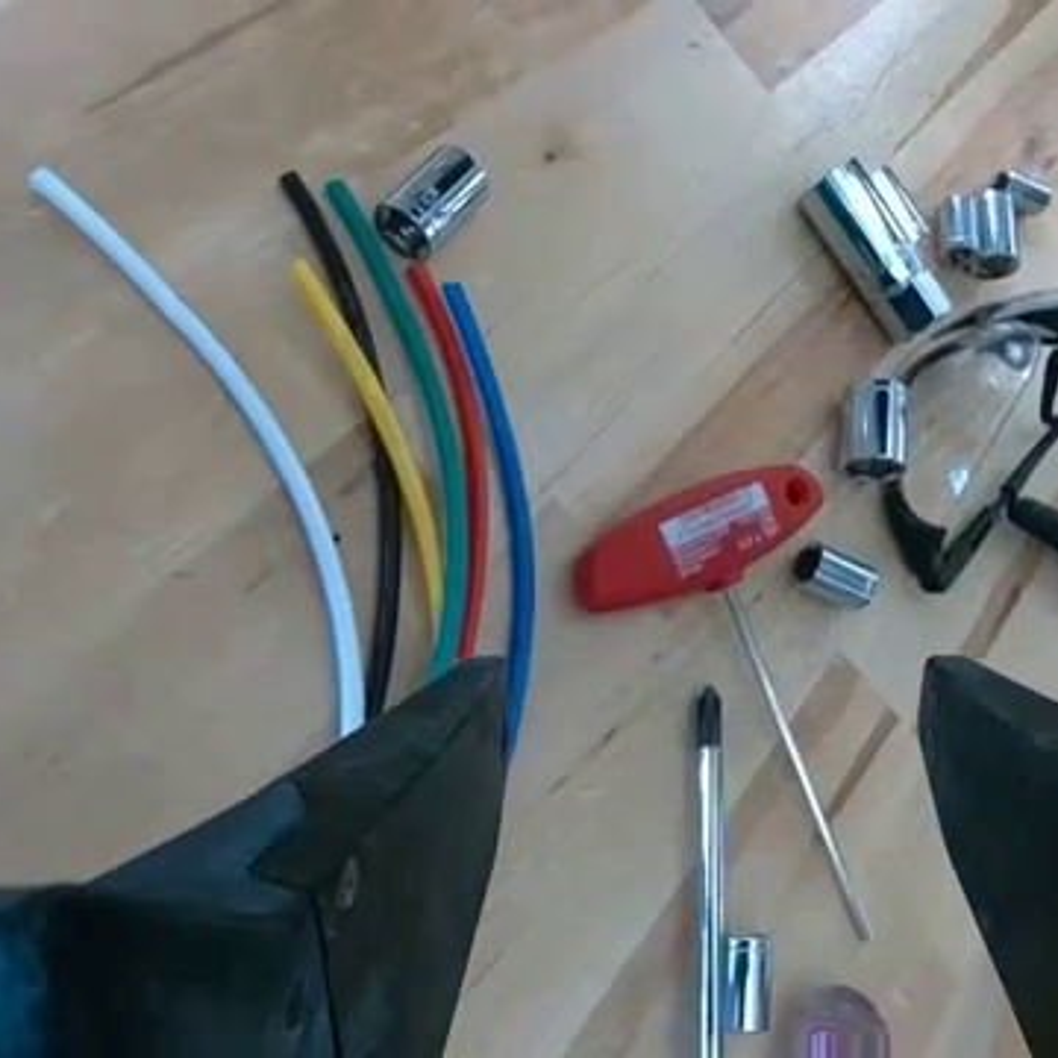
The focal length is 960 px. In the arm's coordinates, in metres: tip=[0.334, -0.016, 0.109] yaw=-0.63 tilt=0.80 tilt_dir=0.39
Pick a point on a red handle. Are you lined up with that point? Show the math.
Red handle: pixel (683, 545)
Where the gripper would land if it went straight down: (434, 769)
Offset right in the picture ≈ 0.054 m
Offset up in the picture ≈ 0.054 m
Picture right, in the arm's axes = (cos(yaw), sin(yaw)) = (cos(-0.63), sin(-0.63)) = (0.808, -0.589)
Picture up, in the arm's axes = (-sin(yaw), cos(yaw)) = (0.589, 0.808)
Move = offset right × picture right + offset up × picture up = 0.054 × (0.808, -0.589) + 0.054 × (0.589, 0.808) = (0.075, 0.012) m
New position = tip + move = (0.334, -0.016) + (0.075, 0.012) = (0.409, -0.004) m
Distance to move = √(0.075² + 0.012²) = 0.076 m
Lined up (within 0.02 m)? 0.076 ≥ 0.02, so no
